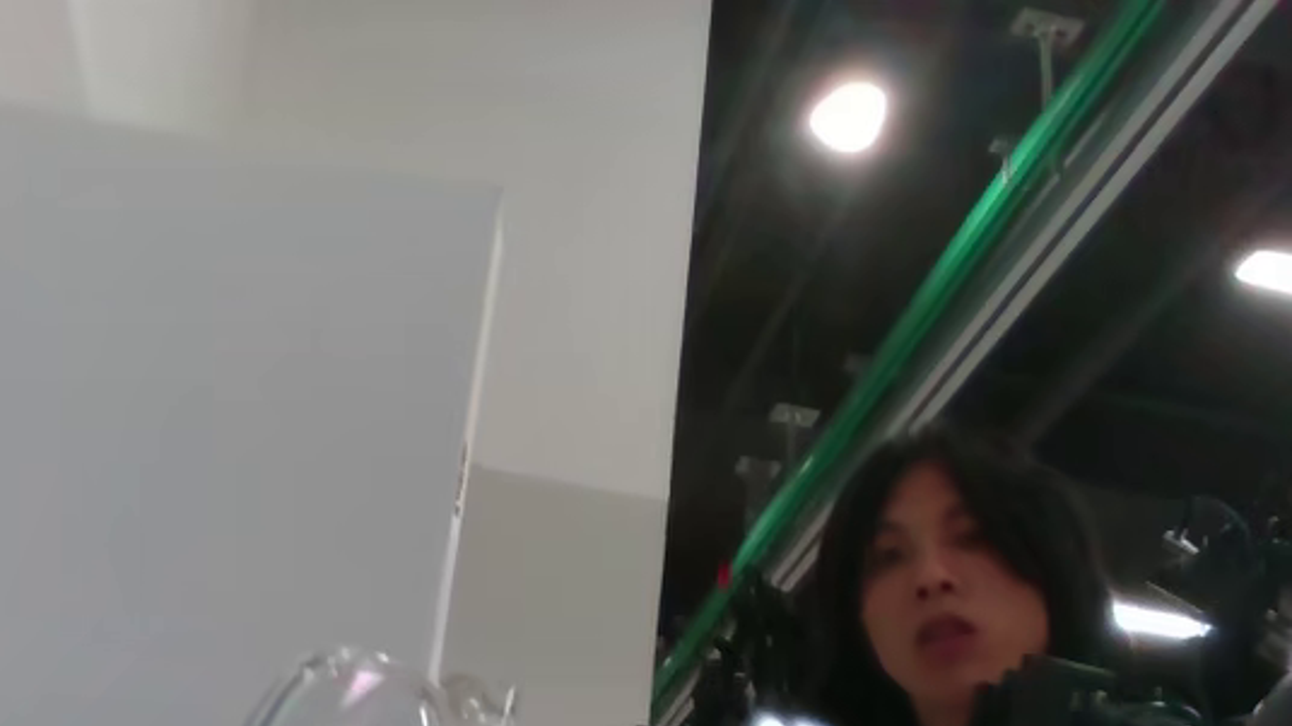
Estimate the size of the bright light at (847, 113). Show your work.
Real span ≈ 16.1 cm
Opposite edges: (822, 101), (881, 130)
Span in pixels = √((881 - 822)² + (130 - 101)²) = 66 px
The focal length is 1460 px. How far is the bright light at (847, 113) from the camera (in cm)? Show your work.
Depth = focal length × real span / span in pixels = 1460 × 16.1 / 66 = 356.2 cm
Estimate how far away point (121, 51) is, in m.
1.610
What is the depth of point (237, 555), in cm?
84.7
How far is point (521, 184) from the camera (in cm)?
230.3
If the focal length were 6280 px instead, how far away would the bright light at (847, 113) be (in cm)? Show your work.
Depth = focal length × real span / span in pixels = 6280 × 16.1 / 66 = 1531.9 cm
